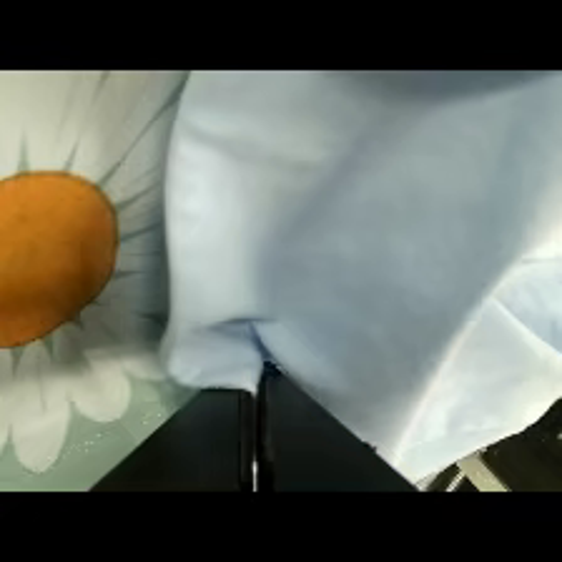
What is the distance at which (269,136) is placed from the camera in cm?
12.9

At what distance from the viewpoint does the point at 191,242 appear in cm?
13.2

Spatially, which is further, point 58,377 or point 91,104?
point 58,377

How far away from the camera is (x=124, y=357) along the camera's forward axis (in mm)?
153

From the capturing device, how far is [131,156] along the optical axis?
11.9 cm

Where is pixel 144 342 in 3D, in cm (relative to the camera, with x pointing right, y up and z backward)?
(-3.0, -1.3, -15.4)

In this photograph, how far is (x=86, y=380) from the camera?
14.8 cm

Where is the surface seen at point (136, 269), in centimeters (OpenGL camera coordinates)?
(-2.9, 0.5, -13.8)

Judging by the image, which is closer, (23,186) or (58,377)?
(23,186)

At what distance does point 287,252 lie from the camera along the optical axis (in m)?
0.146

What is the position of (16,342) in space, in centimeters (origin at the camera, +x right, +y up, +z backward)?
(-5.1, -1.1, -12.6)

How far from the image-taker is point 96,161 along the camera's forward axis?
114mm

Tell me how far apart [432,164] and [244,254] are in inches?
2.09

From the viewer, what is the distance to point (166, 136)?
122mm

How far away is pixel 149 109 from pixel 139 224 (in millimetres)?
26

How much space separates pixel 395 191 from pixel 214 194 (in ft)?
0.155

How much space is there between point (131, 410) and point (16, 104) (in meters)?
0.094

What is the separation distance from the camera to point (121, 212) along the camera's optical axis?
0.126m

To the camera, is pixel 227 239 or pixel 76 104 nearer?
pixel 76 104

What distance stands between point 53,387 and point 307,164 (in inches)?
3.10
